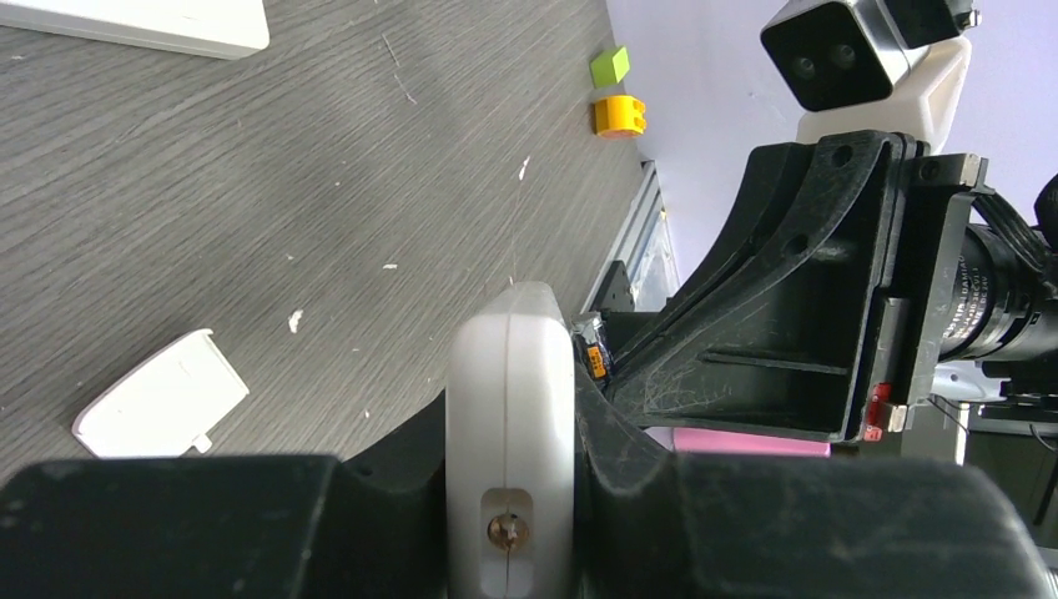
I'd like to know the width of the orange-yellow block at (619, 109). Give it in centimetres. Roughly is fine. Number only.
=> 5
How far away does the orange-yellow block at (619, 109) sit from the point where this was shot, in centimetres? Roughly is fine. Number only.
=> 52
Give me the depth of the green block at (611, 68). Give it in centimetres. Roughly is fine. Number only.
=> 53
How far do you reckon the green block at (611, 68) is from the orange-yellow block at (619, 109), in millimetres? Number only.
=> 43
